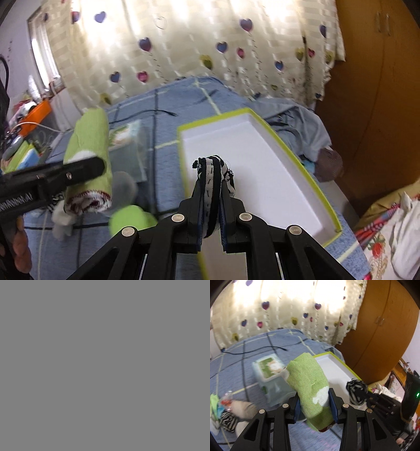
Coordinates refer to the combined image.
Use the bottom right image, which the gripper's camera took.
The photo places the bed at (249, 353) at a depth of 29 cm.
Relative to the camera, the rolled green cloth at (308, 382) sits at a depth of 10 cm.
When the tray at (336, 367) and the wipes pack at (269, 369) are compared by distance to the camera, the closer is the wipes pack.
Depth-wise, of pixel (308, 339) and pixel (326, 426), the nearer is pixel (326, 426).
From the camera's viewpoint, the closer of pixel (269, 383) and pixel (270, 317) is pixel (269, 383).
